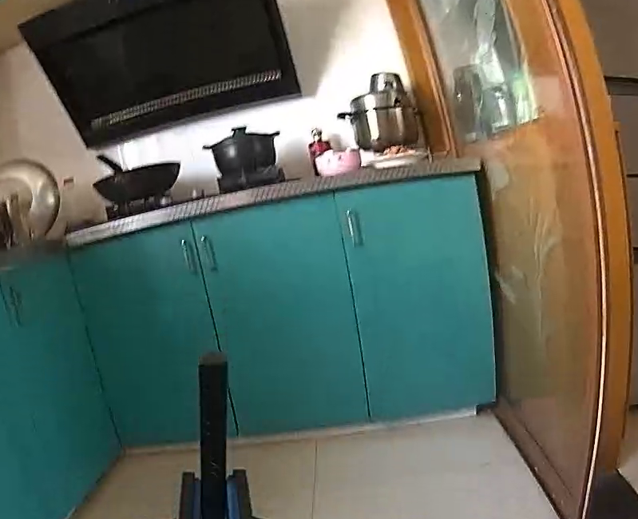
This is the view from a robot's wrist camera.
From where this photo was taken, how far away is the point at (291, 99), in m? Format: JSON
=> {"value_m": 1.77}
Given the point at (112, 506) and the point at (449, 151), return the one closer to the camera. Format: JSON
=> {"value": "point at (112, 506)"}
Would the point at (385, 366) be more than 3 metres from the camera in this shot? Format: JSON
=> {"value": false}
